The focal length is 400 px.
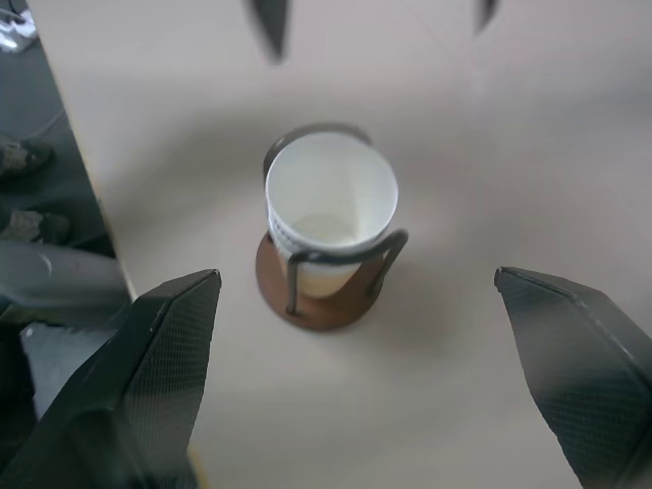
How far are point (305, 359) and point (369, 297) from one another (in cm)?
6.9

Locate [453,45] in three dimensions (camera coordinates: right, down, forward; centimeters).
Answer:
(15.0, -22.4, 44.9)

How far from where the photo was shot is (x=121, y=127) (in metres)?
0.374

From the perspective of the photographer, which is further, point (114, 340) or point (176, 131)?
point (176, 131)

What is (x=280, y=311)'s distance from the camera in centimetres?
31.3

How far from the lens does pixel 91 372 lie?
0.060m

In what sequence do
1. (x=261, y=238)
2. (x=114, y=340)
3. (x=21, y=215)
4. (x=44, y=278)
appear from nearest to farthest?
(x=114, y=340), (x=261, y=238), (x=44, y=278), (x=21, y=215)

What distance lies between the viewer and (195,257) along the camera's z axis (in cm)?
32.9

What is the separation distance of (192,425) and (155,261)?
271 mm

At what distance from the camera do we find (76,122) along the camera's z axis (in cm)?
37.0

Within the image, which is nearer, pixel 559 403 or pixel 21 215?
pixel 559 403

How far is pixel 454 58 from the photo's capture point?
0.441 meters

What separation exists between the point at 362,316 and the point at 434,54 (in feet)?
1.011

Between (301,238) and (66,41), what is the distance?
38.0 centimetres

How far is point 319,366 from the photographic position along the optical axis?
0.989 ft

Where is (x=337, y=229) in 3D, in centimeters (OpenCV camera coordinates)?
(1.1, -0.9, 25.4)

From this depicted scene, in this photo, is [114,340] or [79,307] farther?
[79,307]

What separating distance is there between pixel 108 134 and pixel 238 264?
0.590 ft

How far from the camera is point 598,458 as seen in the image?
6.7cm

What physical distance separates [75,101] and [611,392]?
45.3 cm

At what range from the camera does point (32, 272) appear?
1.415ft

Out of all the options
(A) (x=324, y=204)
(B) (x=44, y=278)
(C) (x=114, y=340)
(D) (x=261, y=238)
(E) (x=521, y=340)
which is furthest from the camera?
(B) (x=44, y=278)

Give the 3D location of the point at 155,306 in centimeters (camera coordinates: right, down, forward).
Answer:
(-3.0, 1.1, 7.3)
